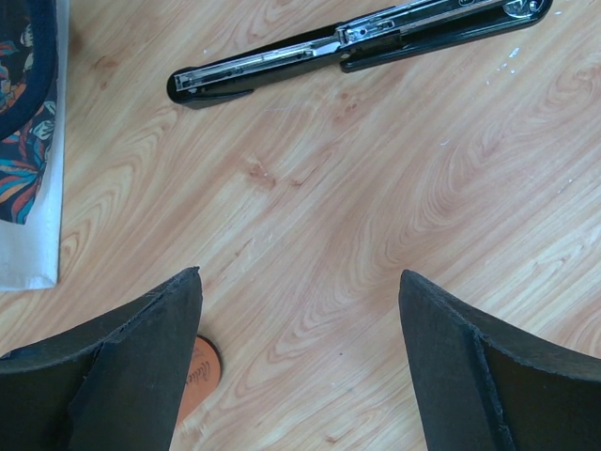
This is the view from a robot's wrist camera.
jaw tip to the black stapler seen at 413,28 distance (m) ... 0.222
